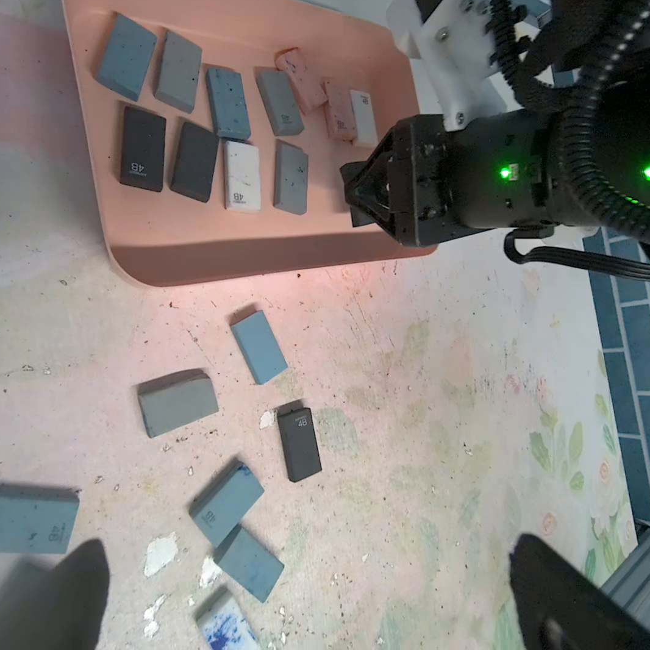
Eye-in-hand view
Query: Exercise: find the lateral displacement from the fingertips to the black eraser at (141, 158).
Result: left by 10.4 centimeters
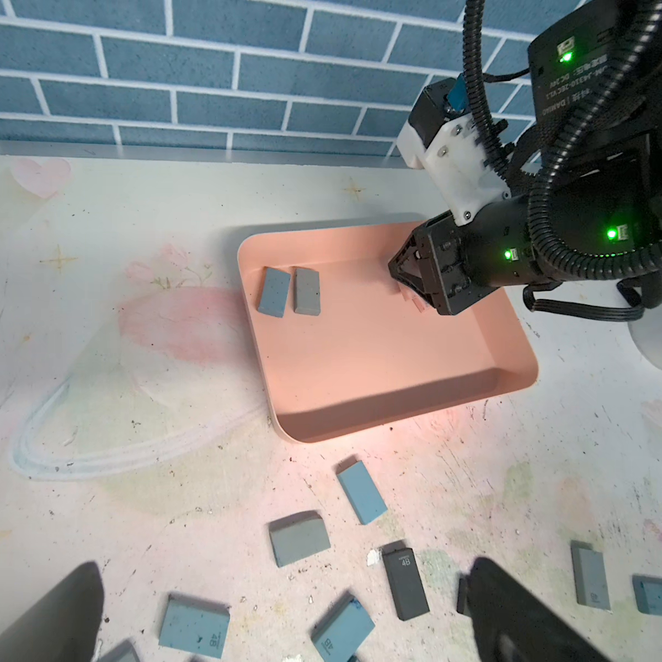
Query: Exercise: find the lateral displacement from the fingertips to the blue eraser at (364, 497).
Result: right by 6.8 centimeters
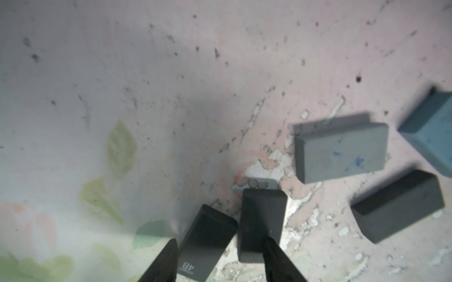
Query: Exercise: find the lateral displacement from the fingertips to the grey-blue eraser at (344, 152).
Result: right by 6.4 centimeters
